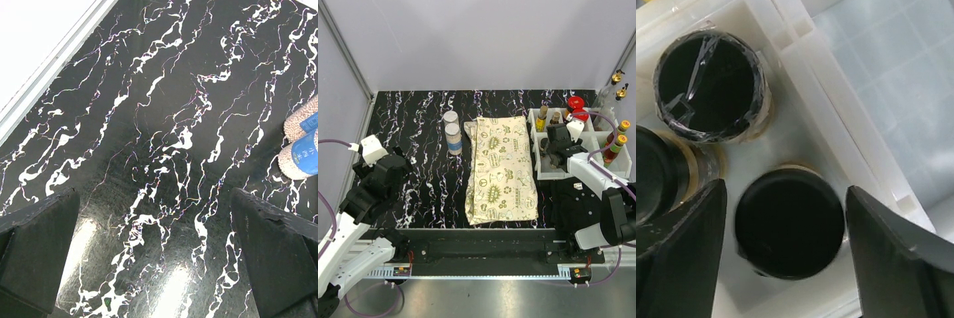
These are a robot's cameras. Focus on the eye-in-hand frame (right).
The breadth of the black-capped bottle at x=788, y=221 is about 3.9 cm.
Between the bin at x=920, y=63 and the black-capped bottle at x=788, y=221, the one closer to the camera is the black-capped bottle.
